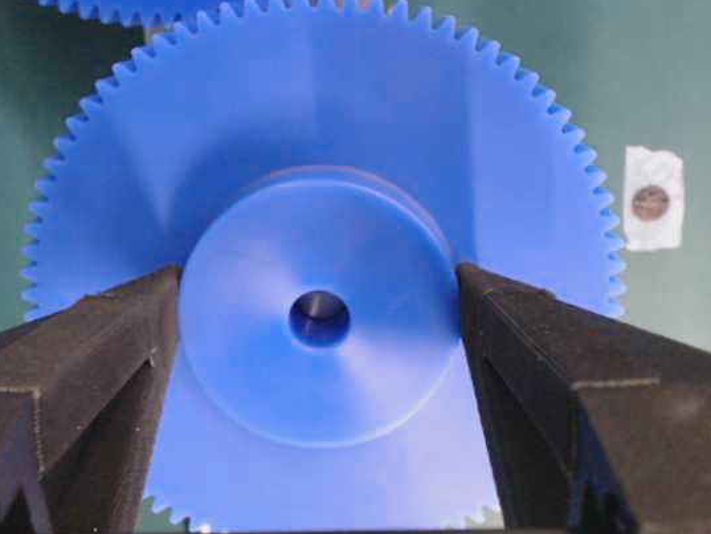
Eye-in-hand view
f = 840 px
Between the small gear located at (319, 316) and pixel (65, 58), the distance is 5 inches.
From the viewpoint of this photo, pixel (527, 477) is 5 inches away.
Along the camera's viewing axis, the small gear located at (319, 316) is 7 inches out.
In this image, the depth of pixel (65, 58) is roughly 10 inches.
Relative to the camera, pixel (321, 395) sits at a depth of 6 inches.
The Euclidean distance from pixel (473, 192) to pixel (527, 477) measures 2 inches.
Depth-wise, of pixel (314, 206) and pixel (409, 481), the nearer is pixel (314, 206).
